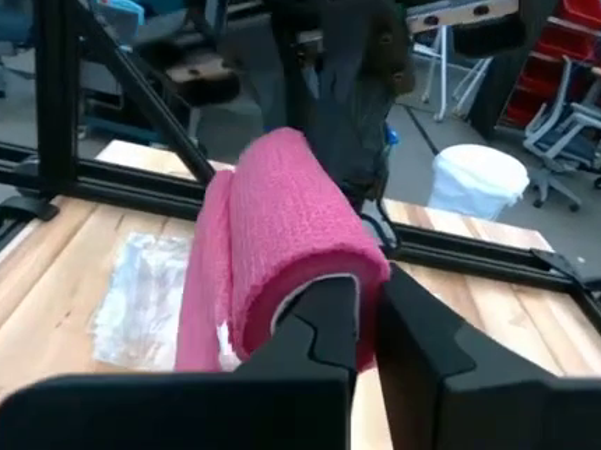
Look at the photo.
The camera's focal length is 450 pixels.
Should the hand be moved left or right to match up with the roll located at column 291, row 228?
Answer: Left
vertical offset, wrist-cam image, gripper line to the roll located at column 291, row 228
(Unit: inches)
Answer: Up 0.6 in
